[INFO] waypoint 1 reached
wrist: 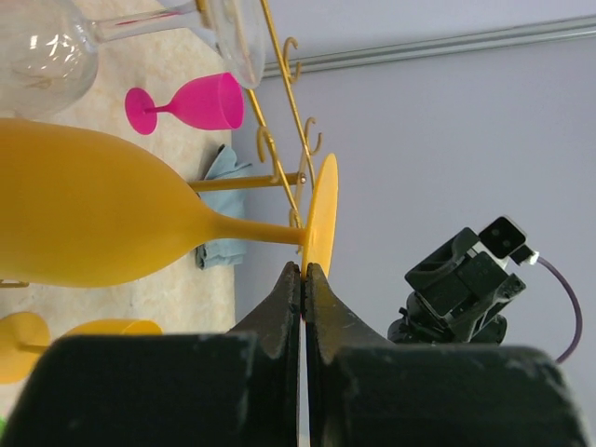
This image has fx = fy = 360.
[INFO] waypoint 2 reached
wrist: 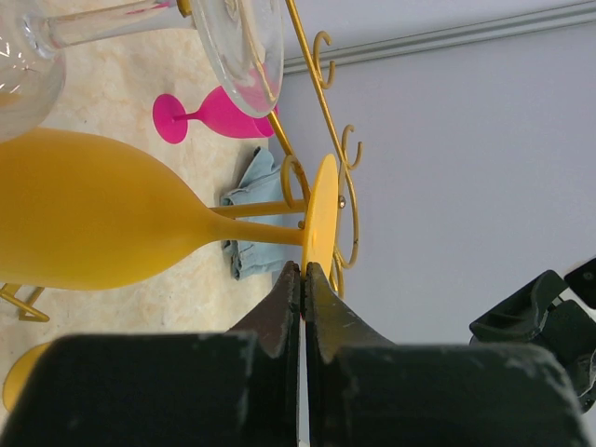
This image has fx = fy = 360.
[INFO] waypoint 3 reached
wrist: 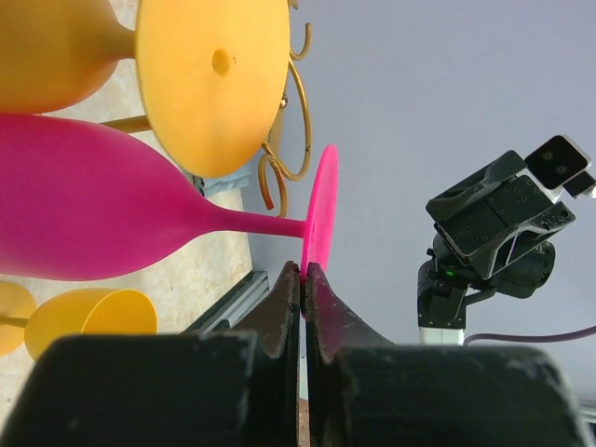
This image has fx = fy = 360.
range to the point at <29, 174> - 0.123m
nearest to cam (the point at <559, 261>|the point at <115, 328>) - the point at <115, 328>
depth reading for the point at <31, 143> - 0.126m
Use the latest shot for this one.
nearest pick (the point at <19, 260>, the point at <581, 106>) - the point at <19, 260>
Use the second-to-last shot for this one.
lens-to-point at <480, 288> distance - 0.744m
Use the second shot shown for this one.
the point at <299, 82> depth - 0.880m
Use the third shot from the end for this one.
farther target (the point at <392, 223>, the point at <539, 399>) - the point at <392, 223>
